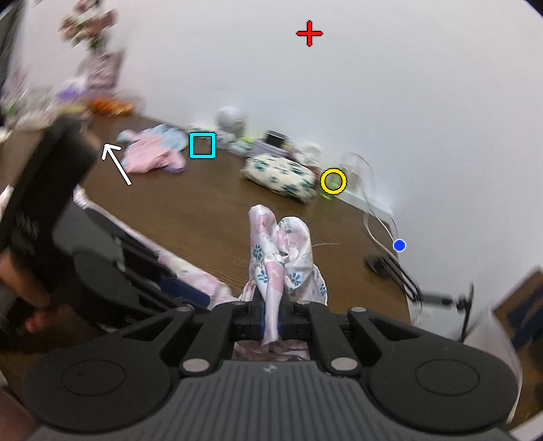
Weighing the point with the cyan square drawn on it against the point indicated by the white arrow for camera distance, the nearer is the point indicated by the white arrow.
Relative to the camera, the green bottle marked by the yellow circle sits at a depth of 636 mm.
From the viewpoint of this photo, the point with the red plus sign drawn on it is 562 mm away.
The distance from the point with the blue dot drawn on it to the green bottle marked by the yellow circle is 307 mm.
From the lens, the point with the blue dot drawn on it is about 722 mm away.
